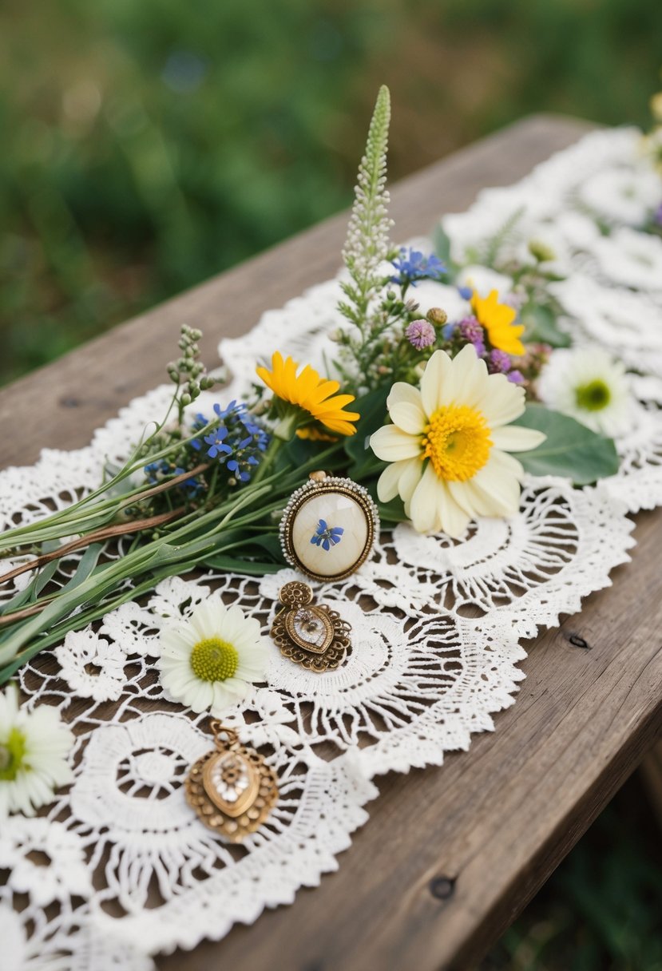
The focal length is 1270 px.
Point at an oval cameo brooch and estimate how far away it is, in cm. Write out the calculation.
Position in the image: (329, 527)
Edges: (313, 579), (345, 479)
Apparent span = √((345 − 313)² + (579 − 479)²) = 105 px
Real span ≈ 3.5 cm
Distance from the camera = focal length × real span / apparent span = 1270 × 3.5 / 105 = 42.3 cm
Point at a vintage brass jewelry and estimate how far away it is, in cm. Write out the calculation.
Position in the image: (231, 786)
Edges: (219, 722), (241, 841)
Apparent span = √((241 − 219)² + (841 − 722)²) = 121 px
Real span ≈ 3.6 cm
Distance from the camera = focal length × real span / apparent span = 1270 × 3.6 / 121 = 37.8 cm
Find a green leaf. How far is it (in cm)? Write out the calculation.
Position in the image: (567, 448)
Edges: (513, 422), (616, 472)
Apparent span = √((616 − 513)² + (472 − 422)²) = 114 px
Real span ≈ 4.2 cm
Distance from the camera = focal length × real span / apparent span = 1270 × 4.2 / 114 = 46.8 cm
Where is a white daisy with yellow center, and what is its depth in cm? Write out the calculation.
Position in the image: (453, 444)
Edges: (436, 531), (471, 346)
Apparent span = √((471 − 436)² + (531 − 346)²) = 188 px
Real span ≈ 6.4 cm
Distance from the camera = focal length × real span / apparent span = 1270 × 6.4 / 188 = 43.2 cm
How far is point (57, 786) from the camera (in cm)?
37.4
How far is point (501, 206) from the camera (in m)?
0.623
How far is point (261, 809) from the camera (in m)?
0.370
